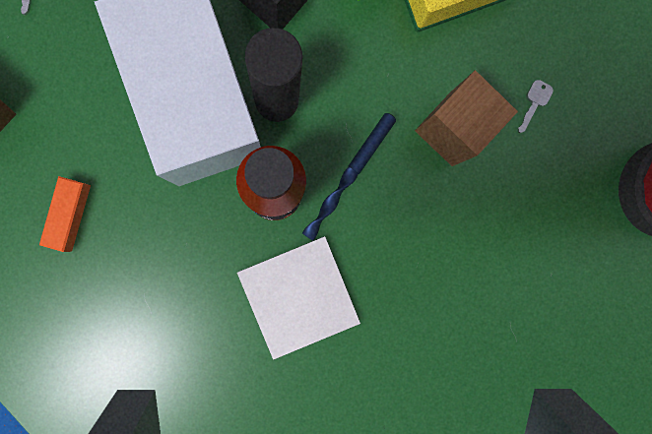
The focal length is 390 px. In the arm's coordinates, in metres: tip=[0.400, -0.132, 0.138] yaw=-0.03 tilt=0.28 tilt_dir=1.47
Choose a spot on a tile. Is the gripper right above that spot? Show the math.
Tile: pixel (298, 297)
Going straight down, the gripper lands at: (305, 297)
Error right in the picture ≈ -0.006 m
Error up in the picture ≈ 0.000 m
Picture right, in the arm's axes = (cos(yaw), sin(yaw)) = (cos(-0.03), sin(-0.03)) = (1.000, -0.030)
Picture up, in the arm's axes = (-sin(yaw), cos(yaw)) = (0.030, 1.000)
Move = error right * picture right + error up * picture up = -0.006 * (1.000, -0.030) + 0.000 * (0.030, 1.000) = (-0.006, 0.000) m
Target = tip + move = (0.400, -0.132) + (-0.006, 0.000) = (0.394, -0.132) m
Length of the move = sqrt((-0.006)^2 + 0.000^2) = 0.006 m
Lined up (within 0.02 m)? 0.006 < 0.02, so yes
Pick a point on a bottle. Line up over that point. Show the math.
Bottle: pixel (271, 182)
Going straight down, the gripper lands at: (305, 297)
Error right in the picture ≈ -0.027 m
Error up in the picture ≈ 0.086 m
Picture right, in the arm's axes = (cos(yaw), sin(yaw)) = (cos(-0.03), sin(-0.03)) = (1.000, -0.030)
Picture up, in the arm's axes = (-sin(yaw), cos(yaw)) = (0.030, 1.000)
Move = error right * picture right + error up * picture up = -0.027 * (1.000, -0.030) + 0.086 * (0.030, 1.000) = (-0.024, 0.087) m
Target = tip + move = (0.400, -0.132) + (-0.024, 0.087) = (0.376, -0.045) m
Length of the move = sqrt((-0.024)^2 + 0.087^2) = 0.090 m
Lined up to begin with (within 0.02 m)? 0.090 >= 0.02, so no
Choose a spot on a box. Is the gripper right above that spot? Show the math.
Box: pixel (178, 79)
Going straight down, the gripper lands at: (305, 297)
Error right in the picture ≈ -0.095 m
Error up in the picture ≈ 0.168 m
Picture right, in the arm's axes = (cos(yaw), sin(yaw)) = (cos(-0.03), sin(-0.03)) = (1.000, -0.030)
Picture up, in the arm's axes = (-sin(yaw), cos(yaw)) = (0.030, 1.000)
Move = error right * picture right + error up * picture up = -0.095 * (1.000, -0.030) + 0.168 * (0.030, 1.000) = (-0.090, 0.171) m
Target = tip + move = (0.400, -0.132) + (-0.090, 0.171) = (0.310, 0.039) m
Length of the move = sqrt((-0.090)^2 + 0.171^2) = 0.193 m
Lined up (within 0.02 m)? 0.193 >= 0.02, so no
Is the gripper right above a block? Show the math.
Block: pixel (64, 215)
Going straight down, the gripper lands at: (305, 297)
Error right in the picture ≈ -0.204 m
Error up in the picture ≈ 0.072 m
Picture right, in the arm's axes = (cos(yaw), sin(yaw)) = (cos(-0.03), sin(-0.03)) = (1.000, -0.030)
Picture up, in the arm's axes = (-sin(yaw), cos(yaw)) = (0.030, 1.000)
Move = error right * picture right + error up * picture up = -0.204 * (1.000, -0.030) + 0.072 * (0.030, 1.000) = (-0.202, 0.078) m
Target = tip + move = (0.400, -0.132) + (-0.202, 0.078) = (0.198, -0.054) m
Length of the move = sqrt((-0.202)^2 + 0.078^2) = 0.217 m
Lined up (within 0.02 m)? 0.217 >= 0.02, so no
